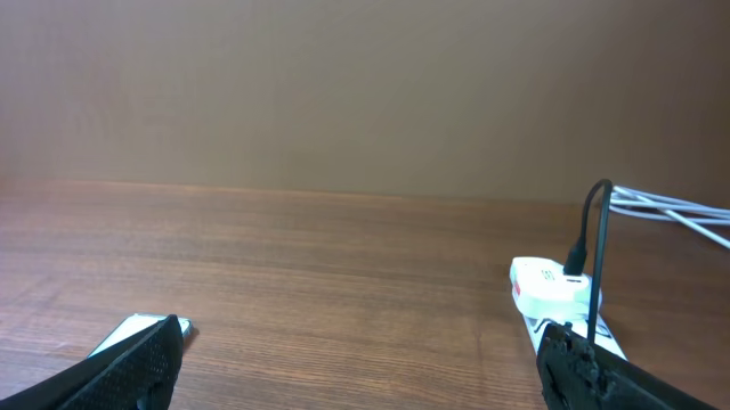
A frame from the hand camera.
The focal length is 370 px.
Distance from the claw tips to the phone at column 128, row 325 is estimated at 35 cm.
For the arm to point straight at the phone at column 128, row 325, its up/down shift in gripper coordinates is 18 cm down.
